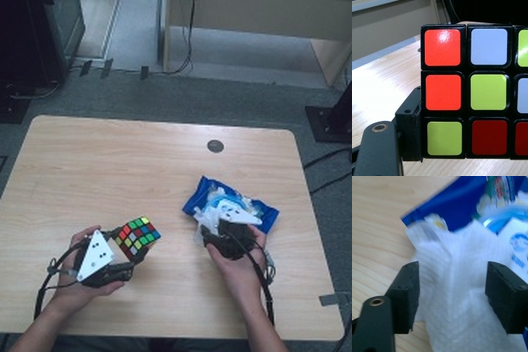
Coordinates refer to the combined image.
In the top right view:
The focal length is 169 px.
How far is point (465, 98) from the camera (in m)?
0.079
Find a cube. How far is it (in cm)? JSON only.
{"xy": [488, 90], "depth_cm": 7.7}
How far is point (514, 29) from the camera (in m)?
0.073
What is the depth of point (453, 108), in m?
0.079
